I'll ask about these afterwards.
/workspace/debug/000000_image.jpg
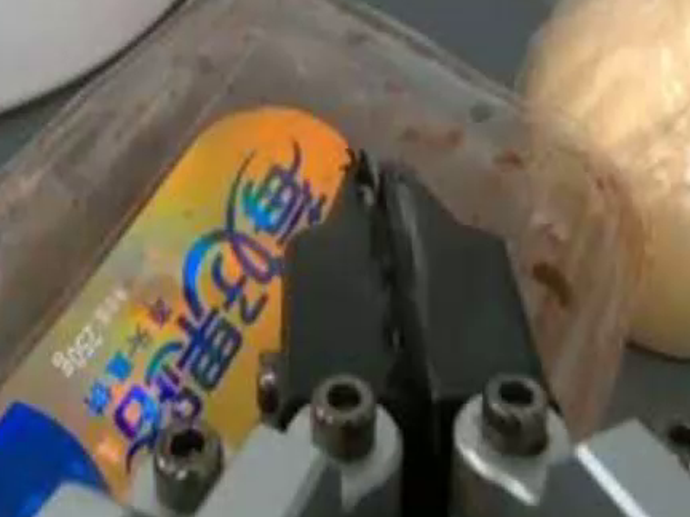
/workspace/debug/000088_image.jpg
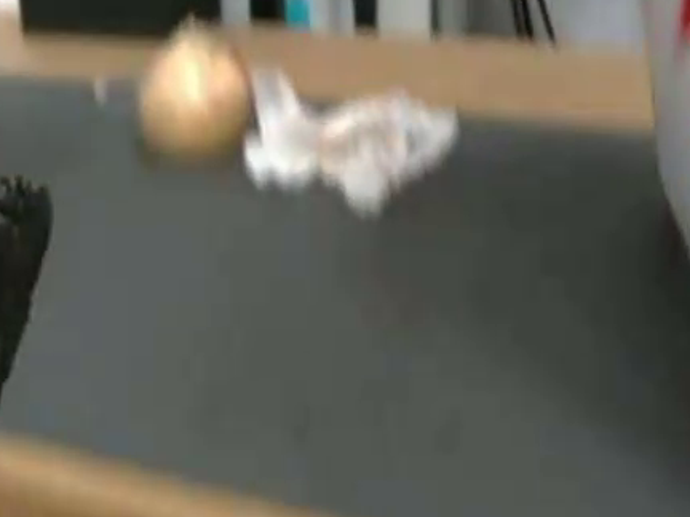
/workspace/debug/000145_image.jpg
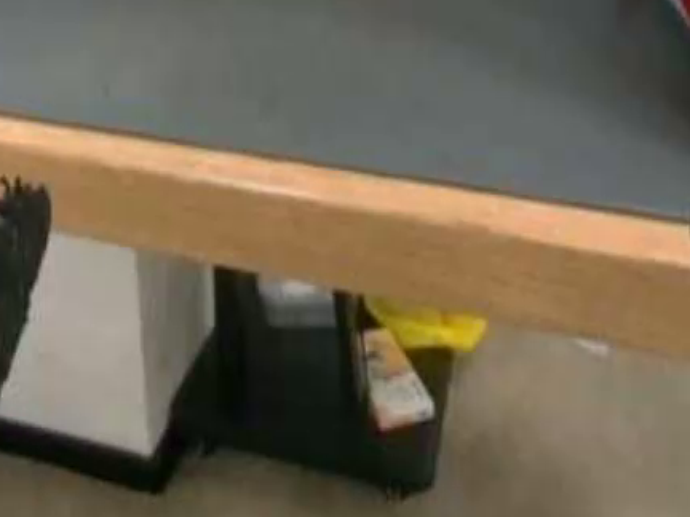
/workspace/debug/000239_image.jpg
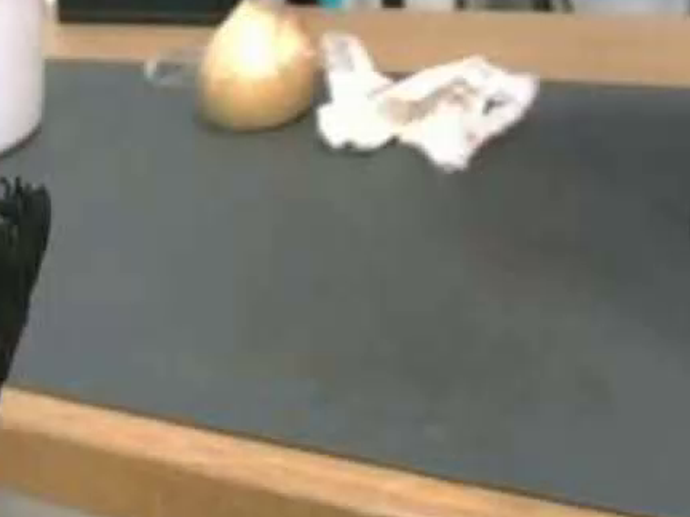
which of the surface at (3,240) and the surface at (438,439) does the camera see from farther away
surface at (438,439)
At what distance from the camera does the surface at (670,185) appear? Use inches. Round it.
16
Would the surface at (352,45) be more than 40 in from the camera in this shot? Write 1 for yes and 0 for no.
0
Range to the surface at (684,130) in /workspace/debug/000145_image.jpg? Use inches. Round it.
10
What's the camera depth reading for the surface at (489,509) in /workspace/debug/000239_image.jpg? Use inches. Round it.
9
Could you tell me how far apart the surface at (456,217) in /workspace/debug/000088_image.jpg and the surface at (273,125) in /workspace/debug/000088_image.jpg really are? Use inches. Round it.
5
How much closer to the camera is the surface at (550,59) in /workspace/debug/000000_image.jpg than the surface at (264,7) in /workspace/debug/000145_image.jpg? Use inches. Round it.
7
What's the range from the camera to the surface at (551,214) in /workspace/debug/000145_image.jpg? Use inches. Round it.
9
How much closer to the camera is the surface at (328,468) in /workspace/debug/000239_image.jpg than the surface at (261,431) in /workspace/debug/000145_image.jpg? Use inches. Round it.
41
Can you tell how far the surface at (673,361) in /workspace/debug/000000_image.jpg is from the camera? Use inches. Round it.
7
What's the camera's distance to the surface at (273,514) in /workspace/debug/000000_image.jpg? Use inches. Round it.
3
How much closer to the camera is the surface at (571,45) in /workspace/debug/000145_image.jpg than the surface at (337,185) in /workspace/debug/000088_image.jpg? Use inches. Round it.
6
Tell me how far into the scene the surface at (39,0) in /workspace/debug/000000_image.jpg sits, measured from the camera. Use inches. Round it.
8
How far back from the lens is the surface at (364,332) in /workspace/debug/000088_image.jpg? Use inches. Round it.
14
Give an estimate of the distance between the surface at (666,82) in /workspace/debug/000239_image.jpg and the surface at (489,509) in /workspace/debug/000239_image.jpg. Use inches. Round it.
17
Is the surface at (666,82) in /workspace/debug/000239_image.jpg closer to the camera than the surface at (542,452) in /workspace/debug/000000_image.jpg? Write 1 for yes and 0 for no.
0
